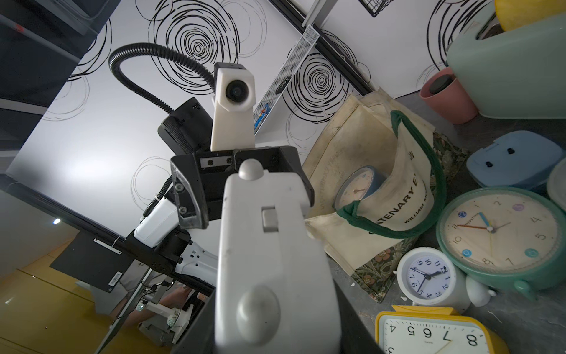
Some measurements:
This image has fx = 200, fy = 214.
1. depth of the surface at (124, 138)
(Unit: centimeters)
70
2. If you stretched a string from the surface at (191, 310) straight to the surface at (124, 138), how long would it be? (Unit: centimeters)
115
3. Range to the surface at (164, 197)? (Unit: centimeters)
35
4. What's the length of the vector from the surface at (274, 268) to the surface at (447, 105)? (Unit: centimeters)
54
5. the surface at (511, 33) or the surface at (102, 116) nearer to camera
surface at (511, 33)
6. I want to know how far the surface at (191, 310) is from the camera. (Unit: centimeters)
133
